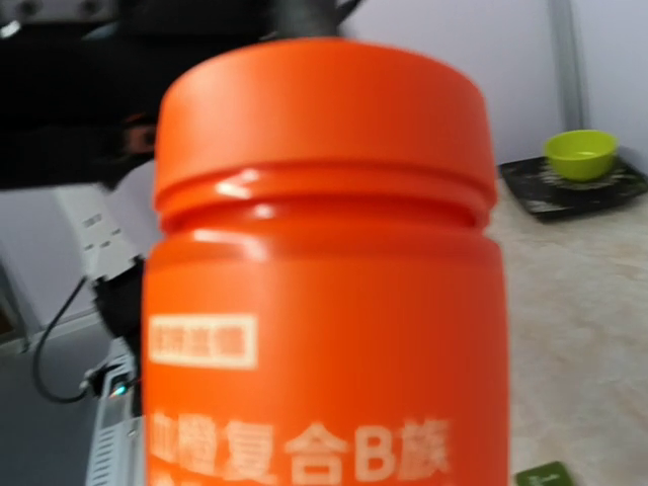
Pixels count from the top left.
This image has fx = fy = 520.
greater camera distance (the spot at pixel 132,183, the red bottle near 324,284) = spot at pixel 132,183
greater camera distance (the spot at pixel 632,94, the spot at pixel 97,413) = spot at pixel 632,94
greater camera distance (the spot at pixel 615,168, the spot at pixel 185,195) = spot at pixel 615,168
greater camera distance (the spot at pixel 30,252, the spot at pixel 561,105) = spot at pixel 561,105
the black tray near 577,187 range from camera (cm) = 73
